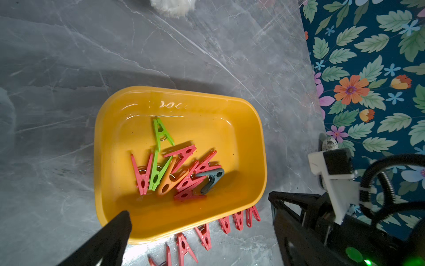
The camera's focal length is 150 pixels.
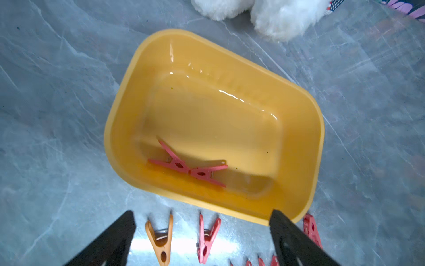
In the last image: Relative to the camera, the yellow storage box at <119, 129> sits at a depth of 0.160 meters.
